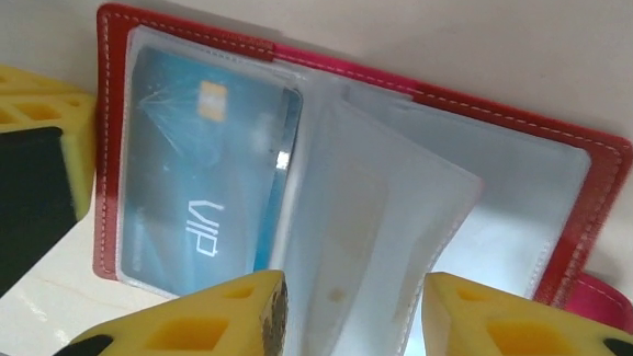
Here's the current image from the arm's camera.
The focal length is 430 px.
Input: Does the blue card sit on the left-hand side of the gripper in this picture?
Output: yes
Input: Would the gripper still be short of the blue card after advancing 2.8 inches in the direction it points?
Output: no
